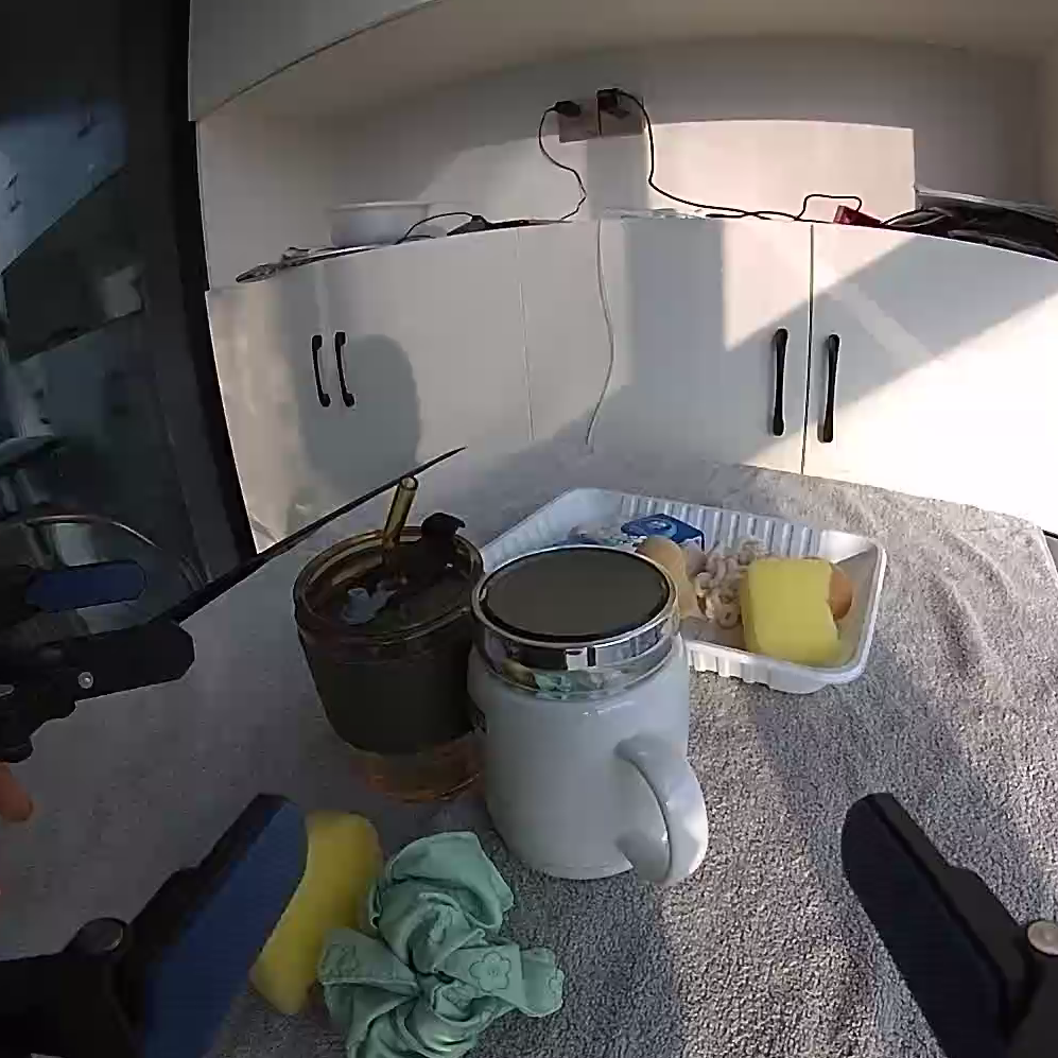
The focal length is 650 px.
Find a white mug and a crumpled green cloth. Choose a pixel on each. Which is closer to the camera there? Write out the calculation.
White mug: pixel (586, 757), depth ≈ 22.4 cm
Crumpled green cloth: pixel (432, 958), depth ≈ 18.0 cm
Depths: 18.0 < 22.4
Answer: crumpled green cloth
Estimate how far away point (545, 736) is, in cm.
22.4
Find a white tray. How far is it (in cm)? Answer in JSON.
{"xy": [862, 620], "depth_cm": 37.0}
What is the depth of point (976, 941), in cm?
6.3
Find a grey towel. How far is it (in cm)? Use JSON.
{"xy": [826, 827], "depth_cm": 27.6}
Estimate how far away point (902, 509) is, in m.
0.590
